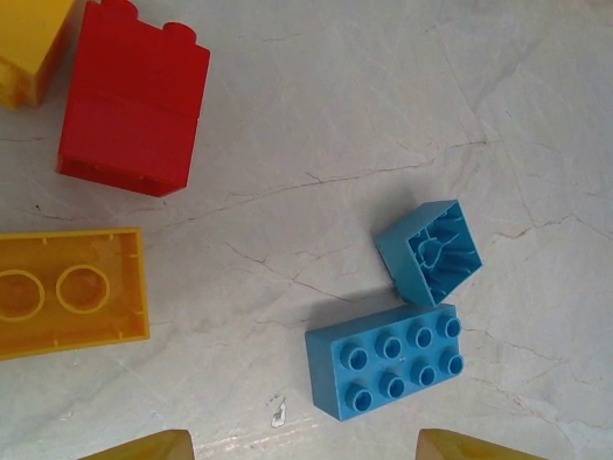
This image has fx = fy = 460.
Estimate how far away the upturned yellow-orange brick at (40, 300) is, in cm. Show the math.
Real size ≈ 3.0 cm
Edge pixels: (35, 234), (45, 352)
Apparent size = √((45 - 35)² + (352 - 234)²) = 118 px
Depth = focal length · real size / apparent size = 460 · 3.0 / 118 = 11.7 cm
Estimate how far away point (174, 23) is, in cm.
12.1
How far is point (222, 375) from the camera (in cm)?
16.6
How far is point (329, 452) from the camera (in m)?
0.191
